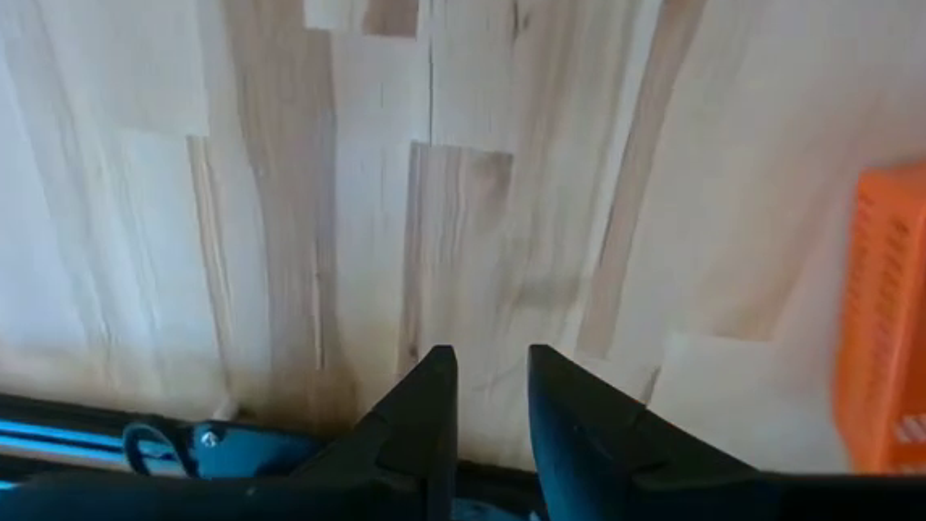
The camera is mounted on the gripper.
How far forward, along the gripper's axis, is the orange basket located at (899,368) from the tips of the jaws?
about 0.066 meters
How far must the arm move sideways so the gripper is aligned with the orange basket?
right 0.149 meters
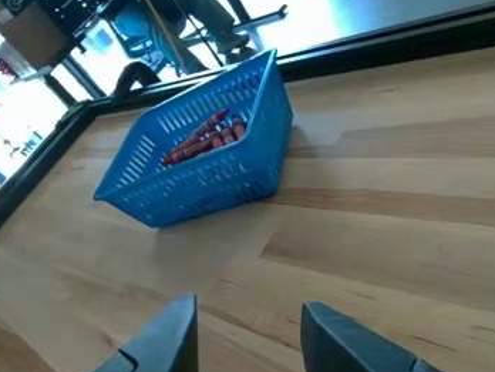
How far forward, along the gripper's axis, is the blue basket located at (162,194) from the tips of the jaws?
about 0.243 meters
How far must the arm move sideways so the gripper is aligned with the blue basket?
left 0.052 meters
